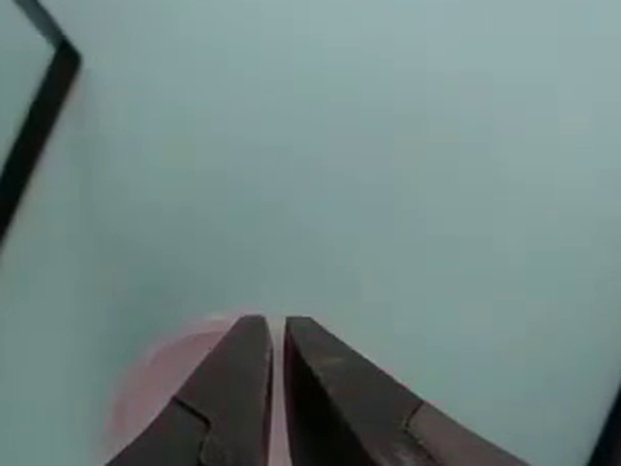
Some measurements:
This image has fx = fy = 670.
real distance the surface at [321, 69] to the surface at [239, 114]: 1.3 inches
the surface at [483, 460] vs the surface at [239, 114] nearer: The surface at [483, 460]
the surface at [619, 357] distance from lens: 9.2 inches
3D distance between the surface at [619, 357] and the surface at [518, 92]: 3.7 inches
camera range to the surface at [537, 185]: 9.3 inches
